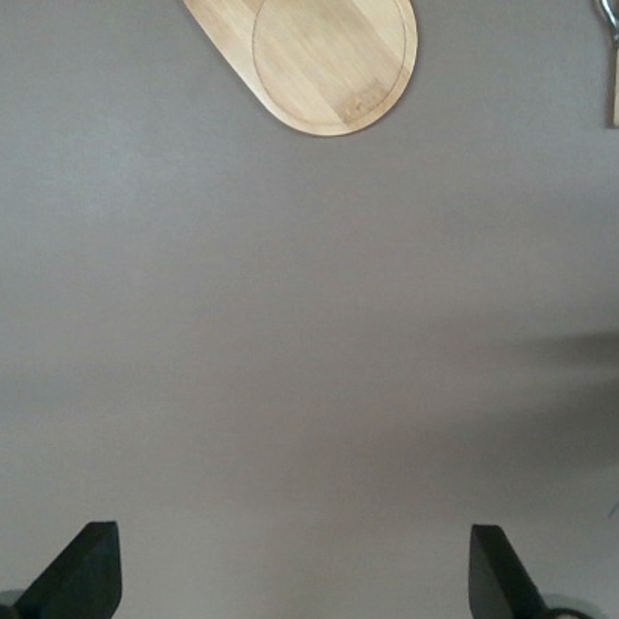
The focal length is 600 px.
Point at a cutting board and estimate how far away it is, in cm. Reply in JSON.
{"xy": [315, 34], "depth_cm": 46.5}
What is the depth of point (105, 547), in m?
0.142
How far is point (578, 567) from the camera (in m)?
0.589
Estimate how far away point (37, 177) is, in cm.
50.8
